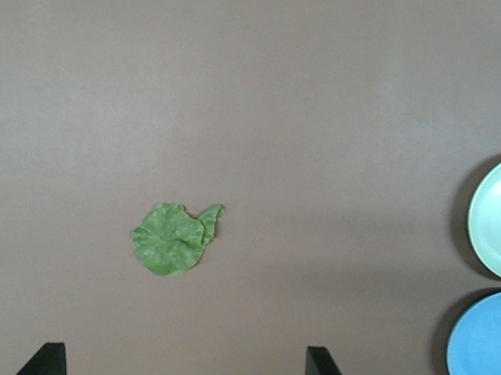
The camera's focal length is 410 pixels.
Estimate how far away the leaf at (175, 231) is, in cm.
62.8
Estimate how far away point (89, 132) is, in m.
0.613
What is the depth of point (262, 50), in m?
0.592
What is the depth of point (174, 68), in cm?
59.9
